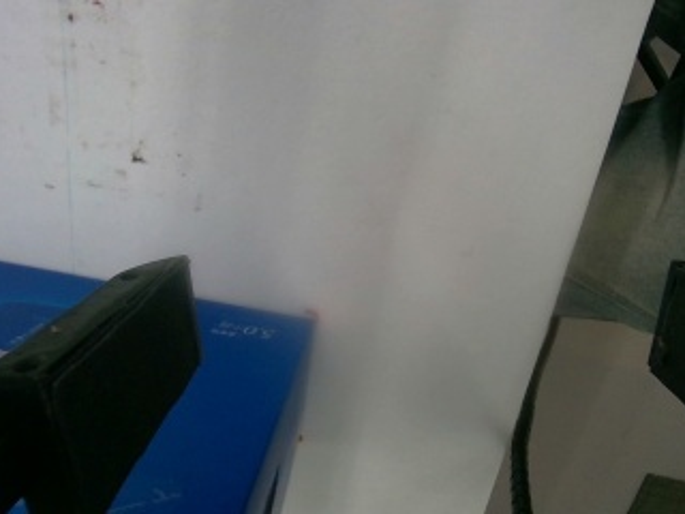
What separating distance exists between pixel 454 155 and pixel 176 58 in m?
0.158

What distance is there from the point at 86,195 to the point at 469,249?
0.227m

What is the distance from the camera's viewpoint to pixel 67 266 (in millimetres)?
300

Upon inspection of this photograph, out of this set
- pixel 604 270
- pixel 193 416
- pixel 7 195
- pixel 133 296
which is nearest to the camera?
pixel 133 296

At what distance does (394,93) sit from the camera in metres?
0.247

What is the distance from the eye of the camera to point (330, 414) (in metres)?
0.315

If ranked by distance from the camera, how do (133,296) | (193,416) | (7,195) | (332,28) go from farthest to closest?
(7,195) > (332,28) > (193,416) > (133,296)

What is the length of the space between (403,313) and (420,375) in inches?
1.79

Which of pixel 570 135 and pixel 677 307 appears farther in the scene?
pixel 570 135

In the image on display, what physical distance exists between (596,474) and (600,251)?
0.946 meters

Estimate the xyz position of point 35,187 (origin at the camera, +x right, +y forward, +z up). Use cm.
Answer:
(-17.9, 28.6, 4.1)

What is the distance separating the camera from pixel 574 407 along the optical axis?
998mm

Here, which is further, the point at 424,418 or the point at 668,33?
the point at 668,33

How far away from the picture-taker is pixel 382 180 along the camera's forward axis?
10.34 inches

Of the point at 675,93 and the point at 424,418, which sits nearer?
the point at 424,418

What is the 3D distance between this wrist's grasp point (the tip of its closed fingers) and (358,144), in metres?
0.161

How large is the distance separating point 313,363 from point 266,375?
2.98 inches

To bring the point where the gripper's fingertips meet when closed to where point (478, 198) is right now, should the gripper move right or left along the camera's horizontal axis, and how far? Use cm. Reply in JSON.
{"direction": "right", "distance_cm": 5.9}

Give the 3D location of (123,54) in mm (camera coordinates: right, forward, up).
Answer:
(-116, 256, 108)

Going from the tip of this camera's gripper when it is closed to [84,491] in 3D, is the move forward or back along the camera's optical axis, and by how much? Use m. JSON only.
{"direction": "back", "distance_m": 0.048}

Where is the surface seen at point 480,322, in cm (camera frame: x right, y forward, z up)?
(8.6, 28.3, -4.1)

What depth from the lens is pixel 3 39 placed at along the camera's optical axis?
0.856 ft

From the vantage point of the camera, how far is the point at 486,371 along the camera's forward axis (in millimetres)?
293

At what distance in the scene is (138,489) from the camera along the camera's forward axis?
0.521 feet

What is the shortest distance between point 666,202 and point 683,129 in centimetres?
6.7

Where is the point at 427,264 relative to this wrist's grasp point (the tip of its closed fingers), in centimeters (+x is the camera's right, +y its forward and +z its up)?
(3.3, 16.3, 0.3)

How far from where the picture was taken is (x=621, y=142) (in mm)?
382
